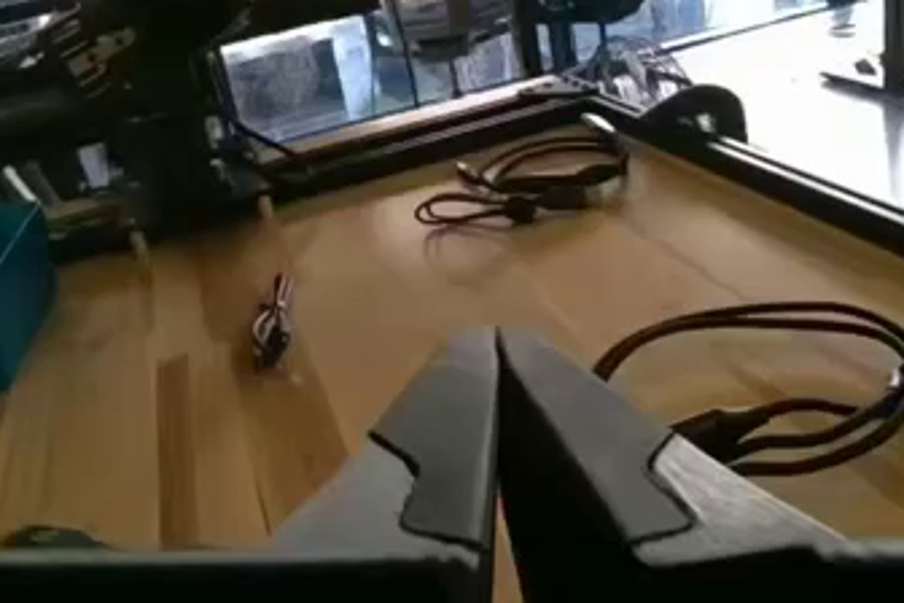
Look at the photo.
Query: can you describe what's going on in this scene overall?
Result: a dark gripper points out over a wooden work surface with a few bundled cables lying on it. a dark frame runs along the far edges, and part of a teal object shows at the left. the background is cluttered and blurry, with bright light coming in at the top right.
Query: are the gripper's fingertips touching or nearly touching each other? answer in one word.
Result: yes
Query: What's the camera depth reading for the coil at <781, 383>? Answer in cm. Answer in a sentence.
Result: The camera is 39.9 cm from the coil at <781, 383>.
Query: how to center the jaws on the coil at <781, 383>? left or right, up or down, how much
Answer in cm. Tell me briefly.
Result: About 15.5 cm to the right and 15.9 cm down.
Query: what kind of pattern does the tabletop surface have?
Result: it has a wood grain pattern with lighter and darker plank-like strips.
